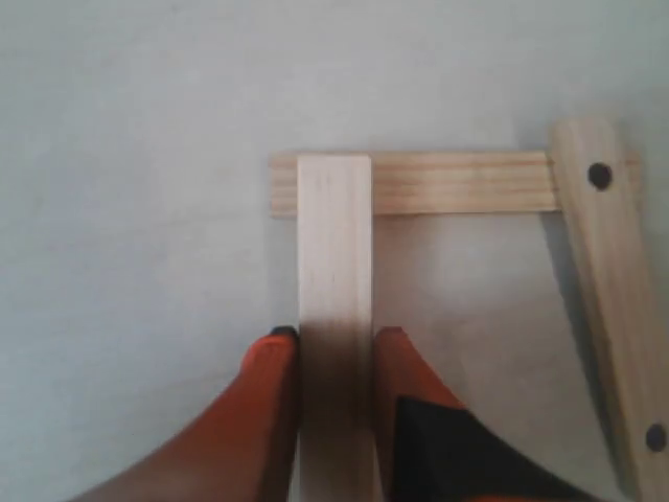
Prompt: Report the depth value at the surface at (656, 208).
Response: 0.165 meters

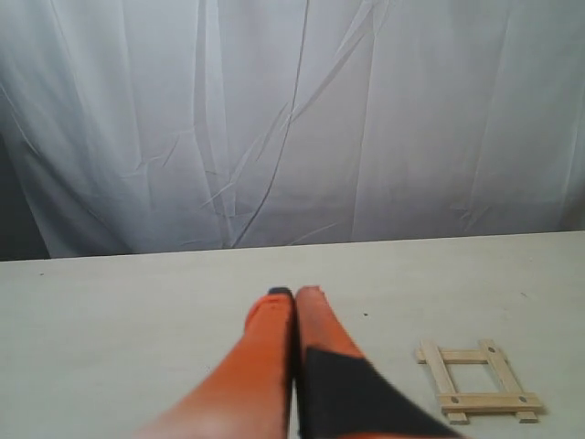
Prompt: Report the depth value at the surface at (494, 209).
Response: 0.974 meters

